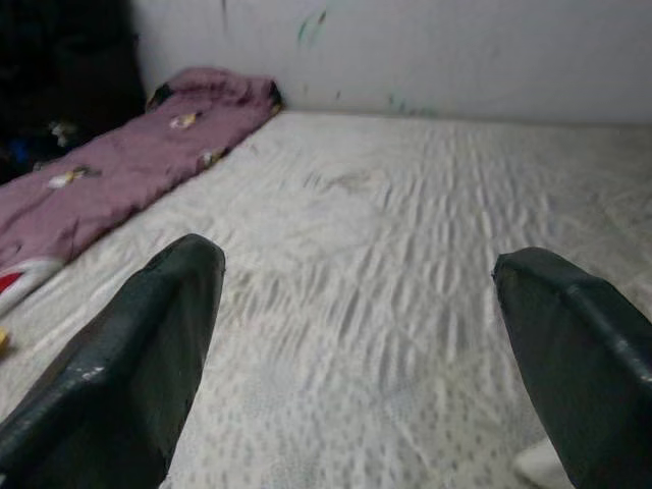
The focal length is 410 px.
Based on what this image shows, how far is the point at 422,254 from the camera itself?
70.6cm

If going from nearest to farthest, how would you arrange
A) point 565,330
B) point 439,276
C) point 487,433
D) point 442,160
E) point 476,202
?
point 565,330
point 487,433
point 439,276
point 476,202
point 442,160

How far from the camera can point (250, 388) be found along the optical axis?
1.661 feet

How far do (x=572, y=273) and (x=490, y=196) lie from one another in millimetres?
848

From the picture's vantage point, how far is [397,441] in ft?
1.434

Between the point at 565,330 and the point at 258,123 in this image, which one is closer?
the point at 565,330

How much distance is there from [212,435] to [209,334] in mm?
421

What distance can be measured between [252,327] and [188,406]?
51.6 cm

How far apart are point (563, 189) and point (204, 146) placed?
2.946 ft

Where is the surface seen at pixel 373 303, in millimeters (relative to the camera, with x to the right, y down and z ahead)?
(70, 92, 614)

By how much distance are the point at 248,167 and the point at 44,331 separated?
60.5 cm

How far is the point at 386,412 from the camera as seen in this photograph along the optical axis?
1.537ft

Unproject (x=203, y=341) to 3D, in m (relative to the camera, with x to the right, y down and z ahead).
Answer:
(-0.026, 0.022, 0.089)

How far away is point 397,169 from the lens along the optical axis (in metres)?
0.995

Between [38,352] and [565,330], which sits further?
[38,352]

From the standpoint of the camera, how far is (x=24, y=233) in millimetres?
807

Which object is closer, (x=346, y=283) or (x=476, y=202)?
(x=346, y=283)

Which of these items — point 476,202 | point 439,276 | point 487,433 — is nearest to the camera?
point 487,433

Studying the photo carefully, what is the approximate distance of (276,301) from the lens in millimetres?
629

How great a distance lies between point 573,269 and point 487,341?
1.661 feet

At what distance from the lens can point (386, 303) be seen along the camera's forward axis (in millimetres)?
611

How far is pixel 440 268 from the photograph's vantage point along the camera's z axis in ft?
2.236

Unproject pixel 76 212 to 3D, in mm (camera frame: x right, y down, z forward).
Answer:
(-520, -59, 865)
